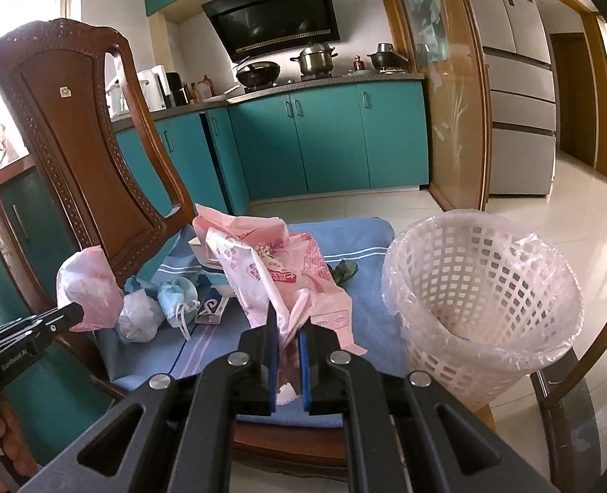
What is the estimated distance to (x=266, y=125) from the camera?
1.530 m

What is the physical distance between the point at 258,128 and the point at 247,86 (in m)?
0.376

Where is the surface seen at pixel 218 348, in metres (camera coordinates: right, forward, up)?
(-0.103, 0.286, -0.125)

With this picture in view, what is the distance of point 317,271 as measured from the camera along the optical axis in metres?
0.140

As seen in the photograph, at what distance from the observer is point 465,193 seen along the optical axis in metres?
1.053

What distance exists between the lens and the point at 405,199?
61.91 inches

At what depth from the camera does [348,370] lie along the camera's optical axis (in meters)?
0.072

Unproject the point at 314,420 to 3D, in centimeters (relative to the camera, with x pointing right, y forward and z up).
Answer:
(1.1, 19.0, -15.2)

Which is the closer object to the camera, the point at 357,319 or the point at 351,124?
the point at 357,319

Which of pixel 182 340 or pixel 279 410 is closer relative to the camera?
pixel 279 410

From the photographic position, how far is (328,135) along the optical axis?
5.012 feet

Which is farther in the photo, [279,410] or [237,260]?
[279,410]

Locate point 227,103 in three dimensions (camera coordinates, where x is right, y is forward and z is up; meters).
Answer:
(-0.482, 1.439, 0.923)

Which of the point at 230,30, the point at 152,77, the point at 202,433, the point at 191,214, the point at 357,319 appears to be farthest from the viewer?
the point at 230,30

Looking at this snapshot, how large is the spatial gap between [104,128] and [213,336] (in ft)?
1.327

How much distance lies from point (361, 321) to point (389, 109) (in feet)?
4.961

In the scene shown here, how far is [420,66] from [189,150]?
1.493 meters

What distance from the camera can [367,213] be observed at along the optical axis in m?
1.497

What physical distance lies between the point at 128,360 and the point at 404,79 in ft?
5.790

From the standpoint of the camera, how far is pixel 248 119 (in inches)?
59.73

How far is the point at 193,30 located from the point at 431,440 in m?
2.607

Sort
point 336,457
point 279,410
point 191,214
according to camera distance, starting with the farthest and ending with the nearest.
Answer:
point 191,214
point 279,410
point 336,457

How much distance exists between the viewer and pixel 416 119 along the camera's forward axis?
1383 mm
